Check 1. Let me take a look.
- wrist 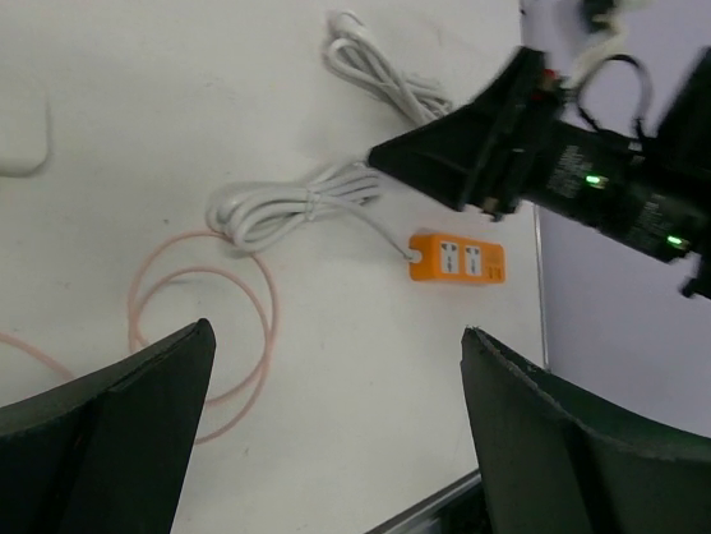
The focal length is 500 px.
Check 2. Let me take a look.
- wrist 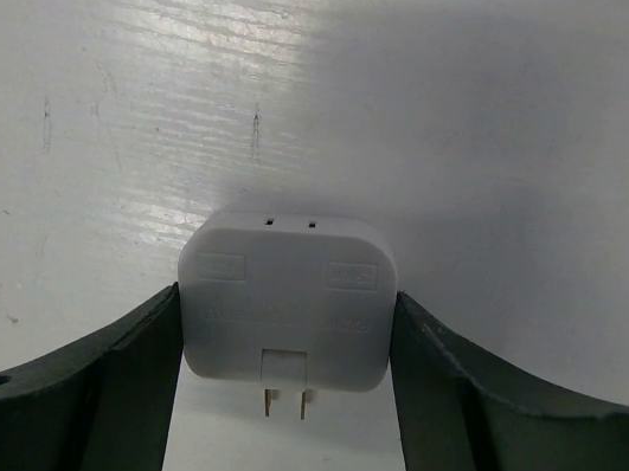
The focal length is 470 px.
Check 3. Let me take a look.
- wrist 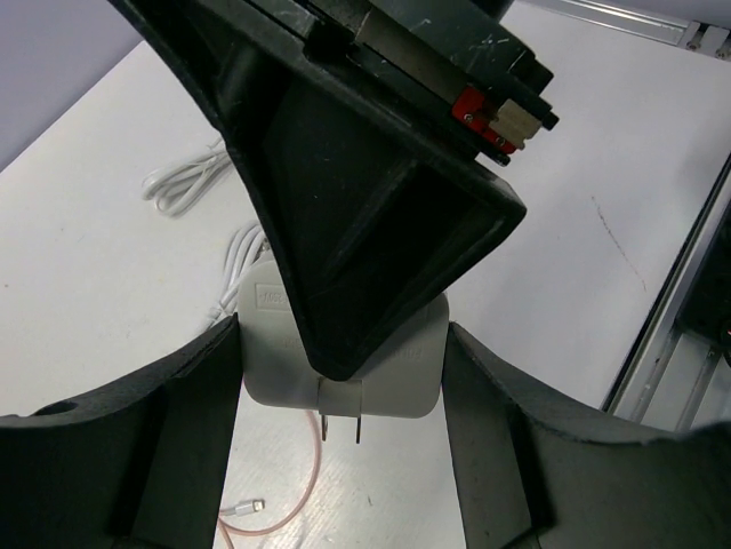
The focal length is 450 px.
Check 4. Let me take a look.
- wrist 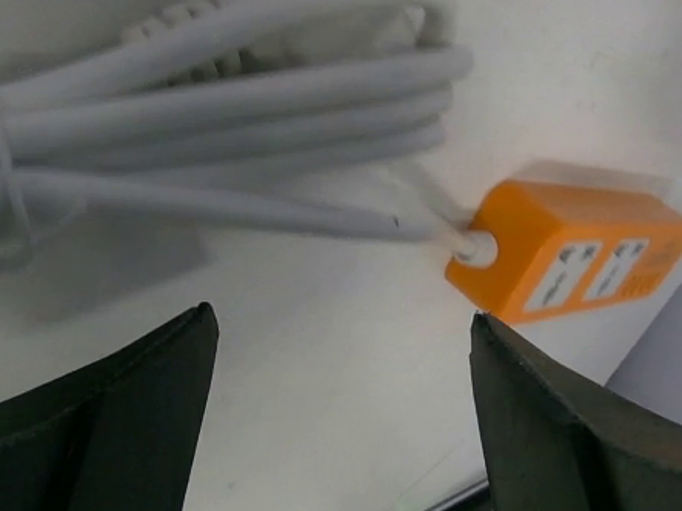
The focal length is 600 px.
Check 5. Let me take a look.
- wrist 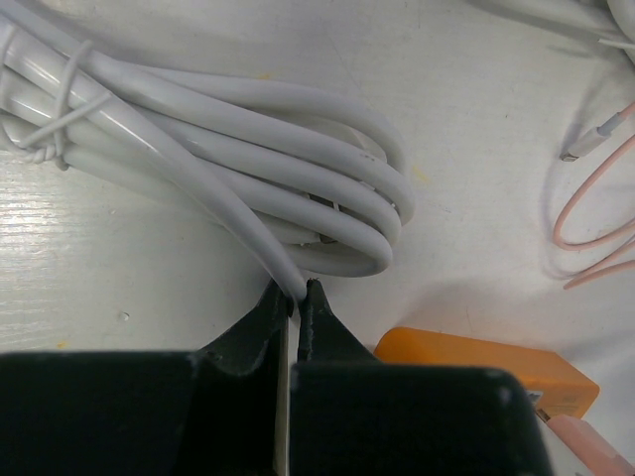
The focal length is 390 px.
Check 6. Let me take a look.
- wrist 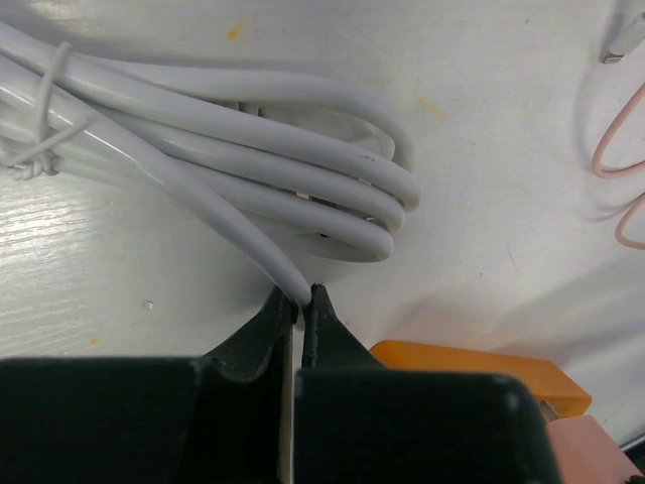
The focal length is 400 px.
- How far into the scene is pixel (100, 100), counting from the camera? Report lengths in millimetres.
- Roughly 93 mm.
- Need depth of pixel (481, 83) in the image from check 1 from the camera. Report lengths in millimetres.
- Roughly 683 mm.
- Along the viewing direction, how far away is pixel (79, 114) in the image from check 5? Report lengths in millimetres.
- It's about 87 mm away.
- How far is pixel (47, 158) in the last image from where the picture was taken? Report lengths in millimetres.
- It's roughly 96 mm from the lens.
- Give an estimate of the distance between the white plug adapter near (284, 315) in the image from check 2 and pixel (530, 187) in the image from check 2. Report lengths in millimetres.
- Straight line: 82 mm.
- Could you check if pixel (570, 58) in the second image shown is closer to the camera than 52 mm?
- No
